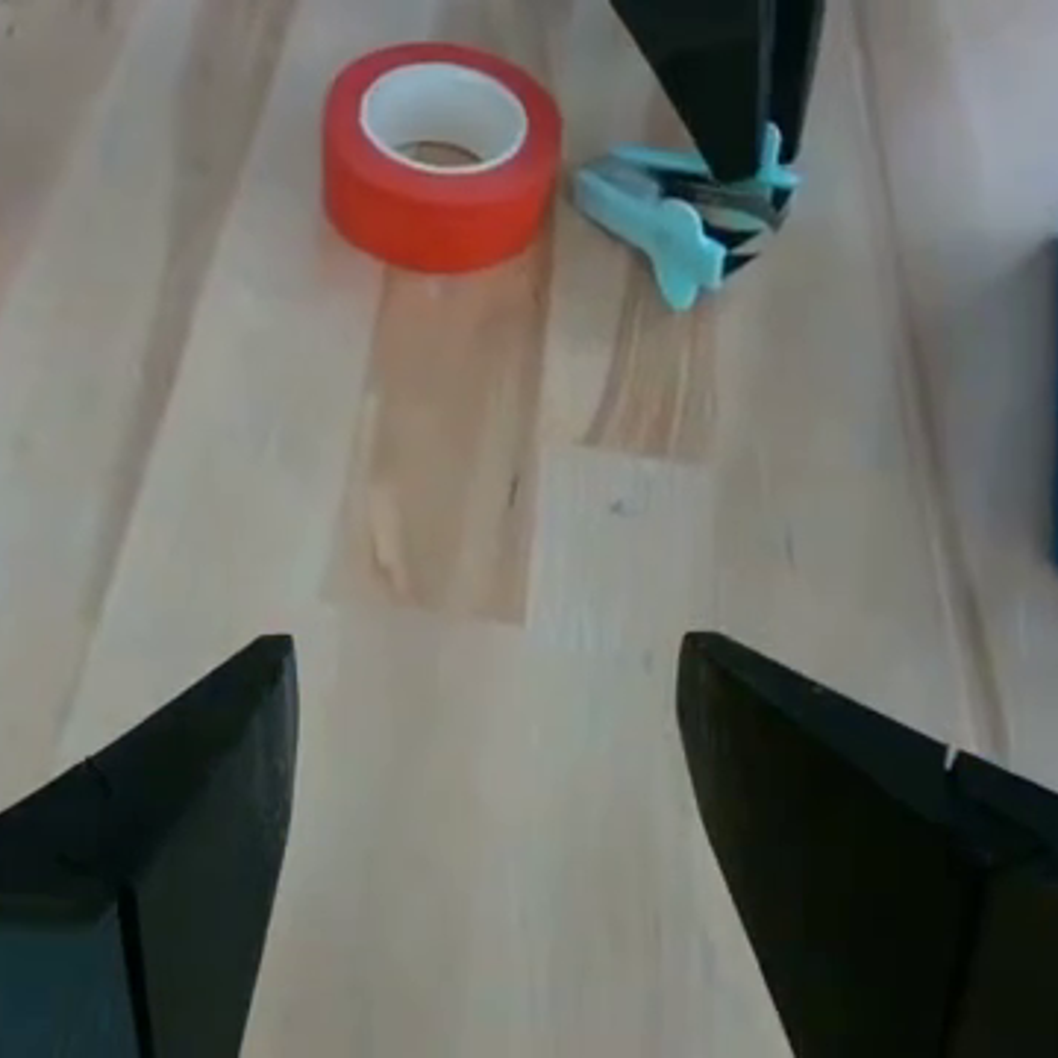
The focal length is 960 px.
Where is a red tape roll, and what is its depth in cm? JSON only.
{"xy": [442, 218], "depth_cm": 23.3}
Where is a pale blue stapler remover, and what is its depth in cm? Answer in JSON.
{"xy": [692, 218], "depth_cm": 23.6}
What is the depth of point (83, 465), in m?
0.212
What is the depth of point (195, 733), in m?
0.081
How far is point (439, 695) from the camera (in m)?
0.194
